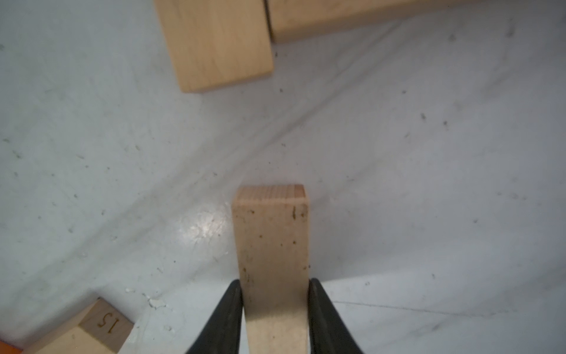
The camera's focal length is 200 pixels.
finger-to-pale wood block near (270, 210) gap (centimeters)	4.5
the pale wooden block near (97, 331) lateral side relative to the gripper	left
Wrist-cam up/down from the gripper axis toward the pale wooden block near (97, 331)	down
